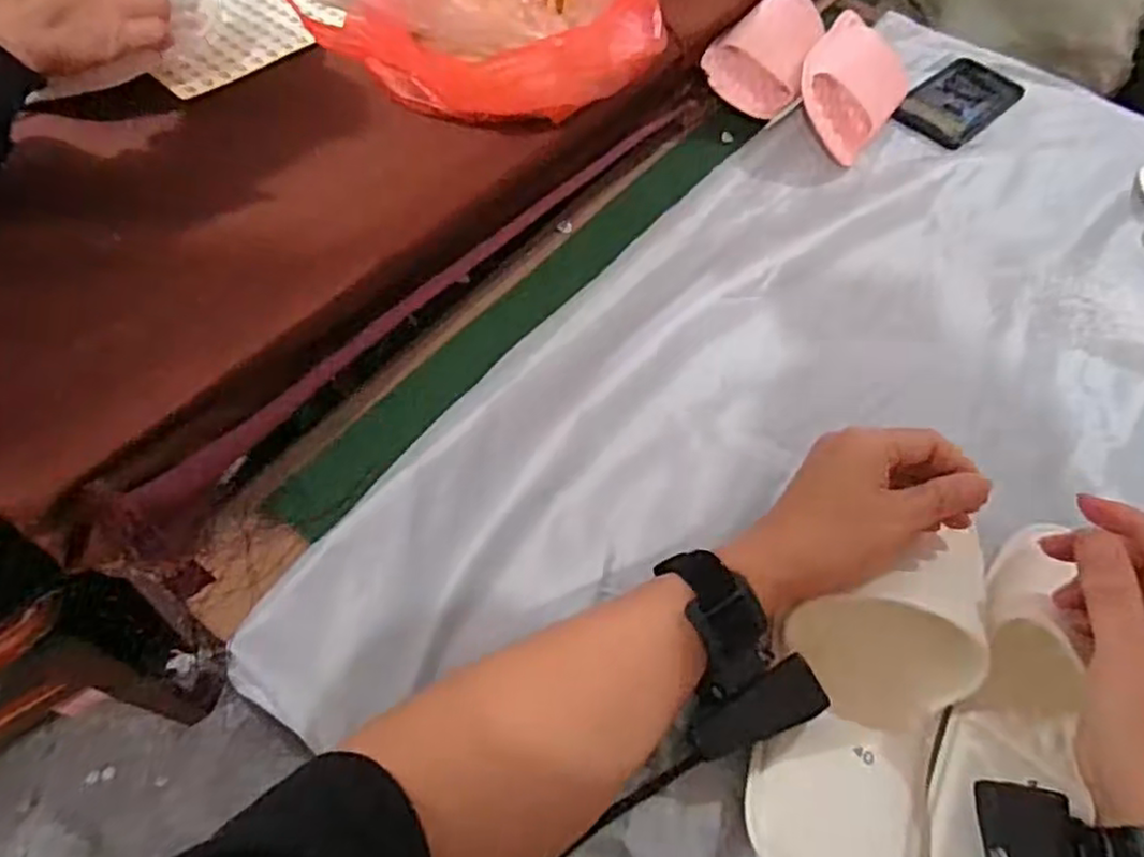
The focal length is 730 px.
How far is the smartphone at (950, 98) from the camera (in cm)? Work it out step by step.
Edge pixels: (892, 117), (1024, 88)
True size parallel to the image plane ≈ 14.0 cm
Apparent size = √((1024 - 892)² + (117 - 88)²) = 135 px
Distance = focal length × true size / apparent size = 730 × 14.0 / 135 = 75.7 cm
